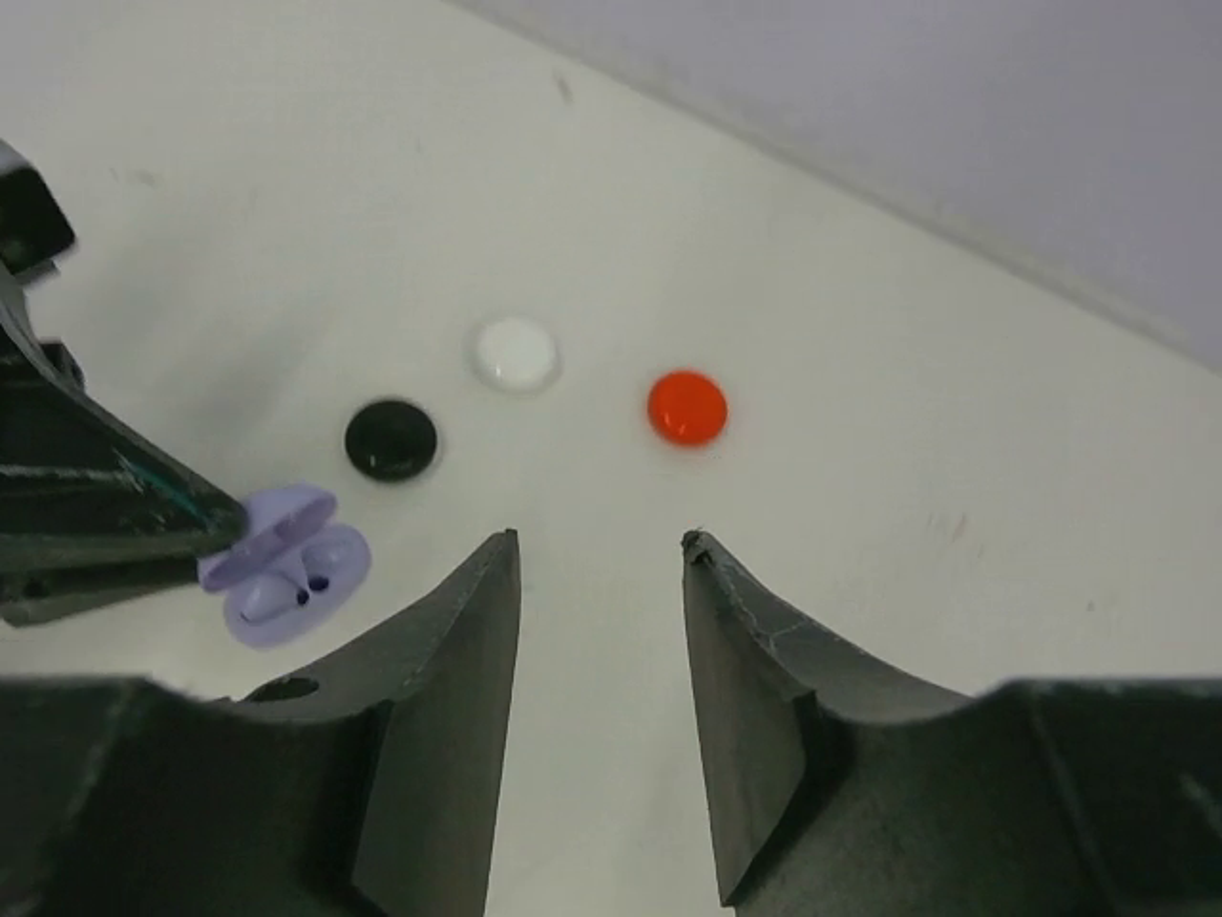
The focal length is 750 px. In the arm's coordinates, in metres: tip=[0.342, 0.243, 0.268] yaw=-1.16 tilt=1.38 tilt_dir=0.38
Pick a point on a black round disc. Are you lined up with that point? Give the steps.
Black round disc: at (392, 434)
Where the gripper would land if it went straight down: (510, 729)
Offset right in the picture: about -0.076 m
Offset up in the picture: about 0.146 m
Picture right, in the arm's axes = (cos(yaw), sin(yaw)) = (cos(-1.16), sin(-1.16)) = (0.399, -0.917)
Picture up, in the arm's axes = (-sin(yaw), cos(yaw)) = (0.917, 0.399)
Move = offset right * picture right + offset up * picture up = -0.076 * (0.399, -0.917) + 0.146 * (0.917, 0.399) = (0.104, 0.128) m
Target = tip + move = (0.342, 0.243) + (0.104, 0.128) = (0.446, 0.371) m
Distance to move = sqrt(0.104^2 + 0.128^2) = 0.165 m
Lined up (within 0.02 m)? 0.165 >= 0.02, so no
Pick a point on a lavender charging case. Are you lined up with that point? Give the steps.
Lavender charging case: at (287, 577)
Where the gripper would land if it went straight down: (510, 729)
Offset right in the picture: about -0.082 m
Offset up in the picture: about 0.020 m
Picture right, in the arm's axes = (cos(yaw), sin(yaw)) = (cos(-1.16), sin(-1.16)) = (0.399, -0.917)
Picture up, in the arm's axes = (-sin(yaw), cos(yaw)) = (0.917, 0.399)
Move = offset right * picture right + offset up * picture up = -0.082 * (0.399, -0.917) + 0.020 * (0.917, 0.399) = (-0.014, 0.083) m
Target = tip + move = (0.342, 0.243) + (-0.014, 0.083) = (0.328, 0.326) m
Distance to move = sqrt((-0.014)^2 + 0.083^2) = 0.084 m
Lined up (within 0.02 m)? 0.084 >= 0.02, so no
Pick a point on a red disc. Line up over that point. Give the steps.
Red disc: at (690, 409)
Where the gripper would land if it went straight down: (510, 729)
Offset right in the picture: about 0.093 m
Offset up in the picture: about 0.182 m
Picture right, in the arm's axes = (cos(yaw), sin(yaw)) = (cos(-1.16), sin(-1.16)) = (0.399, -0.917)
Picture up, in the arm's axes = (-sin(yaw), cos(yaw)) = (0.917, 0.399)
Move = offset right * picture right + offset up * picture up = 0.093 * (0.399, -0.917) + 0.182 * (0.917, 0.399) = (0.204, -0.013) m
Target = tip + move = (0.342, 0.243) + (0.204, -0.013) = (0.546, 0.230) m
Distance to move = sqrt(0.204^2 + (-0.013)^2) = 0.204 m
Lined up already (within 0.02 m)? 0.204 >= 0.02, so no
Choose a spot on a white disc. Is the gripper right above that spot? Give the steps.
White disc: at (516, 352)
Where the gripper would land if it went straight down: (510, 729)
Offset right in the picture: about -0.012 m
Offset up in the picture: about 0.209 m
Picture right, in the arm's axes = (cos(yaw), sin(yaw)) = (cos(-1.16), sin(-1.16)) = (0.399, -0.917)
Picture up, in the arm's axes = (-sin(yaw), cos(yaw)) = (0.917, 0.399)
Move = offset right * picture right + offset up * picture up = -0.012 * (0.399, -0.917) + 0.209 * (0.917, 0.399) = (0.187, 0.094) m
Target = tip + move = (0.342, 0.243) + (0.187, 0.094) = (0.529, 0.337) m
Distance to move = sqrt(0.187^2 + 0.094^2) = 0.209 m
Lined up (within 0.02 m)? 0.209 >= 0.02, so no
